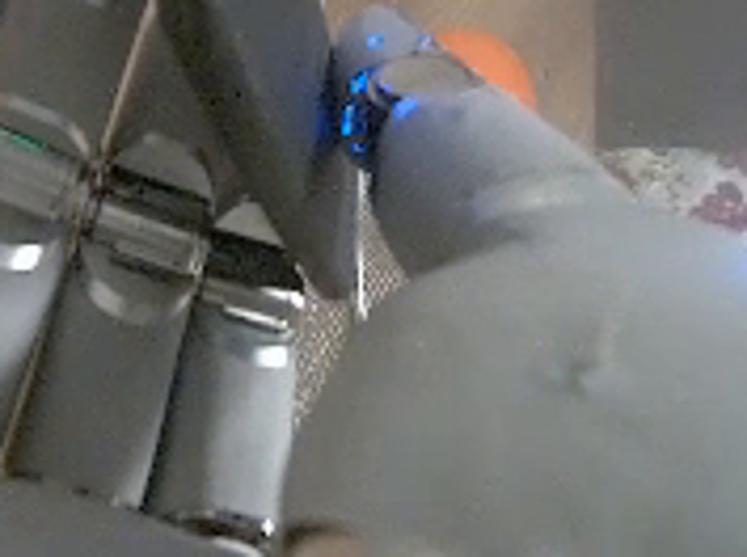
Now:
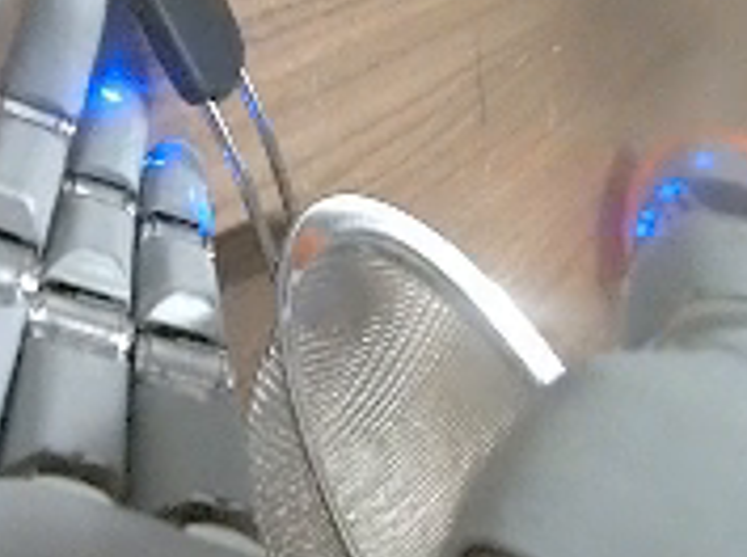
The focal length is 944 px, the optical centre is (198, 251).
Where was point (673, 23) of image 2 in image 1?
out of view
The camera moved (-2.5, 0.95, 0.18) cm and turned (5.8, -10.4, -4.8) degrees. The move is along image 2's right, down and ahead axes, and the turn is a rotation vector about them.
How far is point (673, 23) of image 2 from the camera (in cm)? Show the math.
In image 1: out of view, so can't triangulate
Estimated depth ~ 46.7 cm
